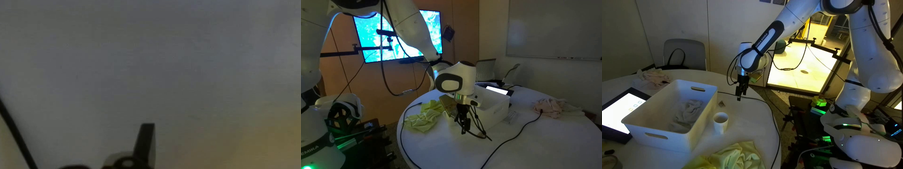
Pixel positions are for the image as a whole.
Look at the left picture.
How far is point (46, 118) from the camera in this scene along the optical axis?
0.277 m

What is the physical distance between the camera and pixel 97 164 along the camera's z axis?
288mm

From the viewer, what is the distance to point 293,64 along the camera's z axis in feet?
0.901

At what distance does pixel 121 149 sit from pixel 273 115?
15.4 cm

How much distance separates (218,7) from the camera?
26.2cm

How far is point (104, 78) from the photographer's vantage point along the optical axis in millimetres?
272

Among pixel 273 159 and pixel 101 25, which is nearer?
pixel 101 25

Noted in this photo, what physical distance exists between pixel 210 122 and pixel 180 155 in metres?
0.045

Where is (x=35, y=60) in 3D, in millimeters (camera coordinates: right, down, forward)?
(-99, -20, 266)

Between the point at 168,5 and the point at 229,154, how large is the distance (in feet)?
0.519

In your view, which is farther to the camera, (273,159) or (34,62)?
(273,159)

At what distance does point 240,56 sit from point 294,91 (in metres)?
0.067

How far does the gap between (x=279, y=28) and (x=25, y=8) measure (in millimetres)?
223

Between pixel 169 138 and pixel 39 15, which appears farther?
pixel 169 138

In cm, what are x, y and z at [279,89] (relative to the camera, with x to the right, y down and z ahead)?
(12.8, 0.5, 27.9)

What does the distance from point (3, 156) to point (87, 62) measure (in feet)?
0.382

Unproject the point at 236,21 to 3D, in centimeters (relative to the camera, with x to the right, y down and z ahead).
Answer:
(7.9, -5.8, 26.5)

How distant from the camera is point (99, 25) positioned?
26.2 centimetres

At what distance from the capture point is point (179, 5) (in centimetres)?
26.1

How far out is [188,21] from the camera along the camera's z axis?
264 millimetres

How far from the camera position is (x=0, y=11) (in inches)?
10.12
